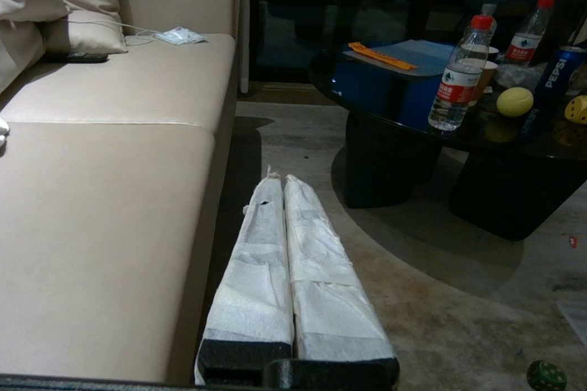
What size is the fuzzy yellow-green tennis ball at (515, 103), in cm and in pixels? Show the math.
Real size ≈ 6.4 cm
Endpoints: (515, 87), (515, 116)
Apparent size = 116 − 87 = 29 px
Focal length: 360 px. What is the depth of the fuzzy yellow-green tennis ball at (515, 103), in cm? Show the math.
Distance = focal length × real size ÷ apparent size = 360 × 6.4 ÷ 29 = 79.4 cm
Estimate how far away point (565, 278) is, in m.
1.01
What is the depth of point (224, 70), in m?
1.05
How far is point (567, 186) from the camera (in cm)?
95.8
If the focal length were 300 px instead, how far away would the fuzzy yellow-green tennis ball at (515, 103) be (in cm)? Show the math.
Distance = focal length × real size ÷ apparent size = 300 × 6.4 ÷ 29 = 66.2 cm
